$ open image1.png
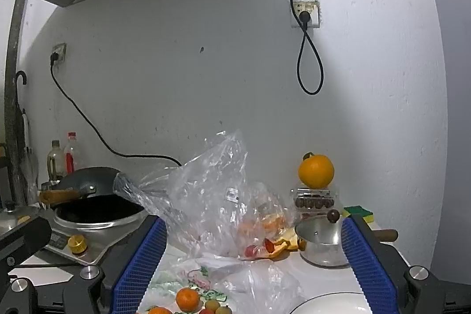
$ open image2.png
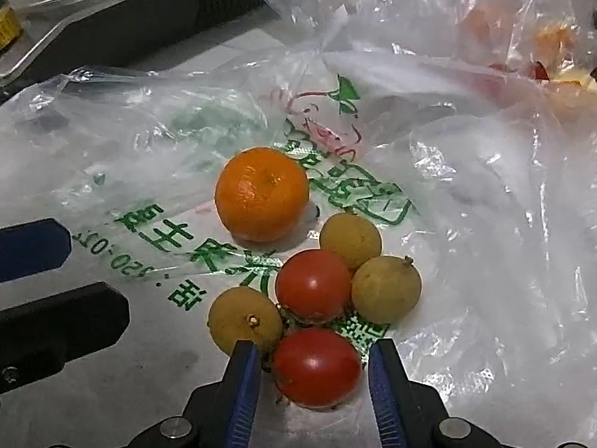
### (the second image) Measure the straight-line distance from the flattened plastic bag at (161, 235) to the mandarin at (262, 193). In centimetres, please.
5.7 cm

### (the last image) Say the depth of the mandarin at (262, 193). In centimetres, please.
16.1 cm

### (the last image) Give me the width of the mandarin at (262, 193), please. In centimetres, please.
3.9 cm

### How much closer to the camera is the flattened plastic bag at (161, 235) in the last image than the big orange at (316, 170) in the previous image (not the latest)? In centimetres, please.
50.2 cm

